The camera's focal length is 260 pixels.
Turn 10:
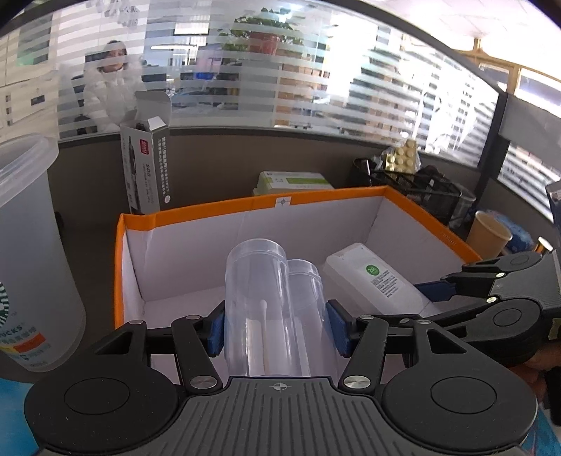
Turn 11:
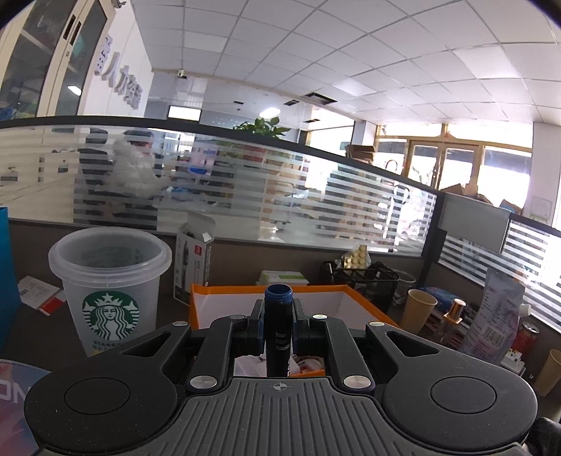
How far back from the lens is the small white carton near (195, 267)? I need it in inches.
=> It's about 18.0 inches away.
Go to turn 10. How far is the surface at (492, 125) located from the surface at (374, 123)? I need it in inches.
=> That's roughly 14.1 inches.
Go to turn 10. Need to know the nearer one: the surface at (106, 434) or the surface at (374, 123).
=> The surface at (106, 434) is nearer the lens.
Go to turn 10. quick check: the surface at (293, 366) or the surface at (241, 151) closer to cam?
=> The surface at (293, 366) is in front.
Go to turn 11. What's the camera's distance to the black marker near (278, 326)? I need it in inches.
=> Somewhere near 4.6 inches.
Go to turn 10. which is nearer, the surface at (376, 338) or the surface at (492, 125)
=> The surface at (376, 338) is closer.
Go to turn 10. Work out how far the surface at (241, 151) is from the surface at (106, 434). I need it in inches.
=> Around 13.6 inches.
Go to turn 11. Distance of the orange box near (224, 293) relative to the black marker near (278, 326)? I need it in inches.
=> My estimate is 11.5 inches.
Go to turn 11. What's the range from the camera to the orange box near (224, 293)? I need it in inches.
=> Estimated at 15.5 inches.
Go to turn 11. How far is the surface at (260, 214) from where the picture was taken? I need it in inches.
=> Its depth is about 21.3 inches.
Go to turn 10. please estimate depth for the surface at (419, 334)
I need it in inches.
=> About 3.2 inches from the camera.
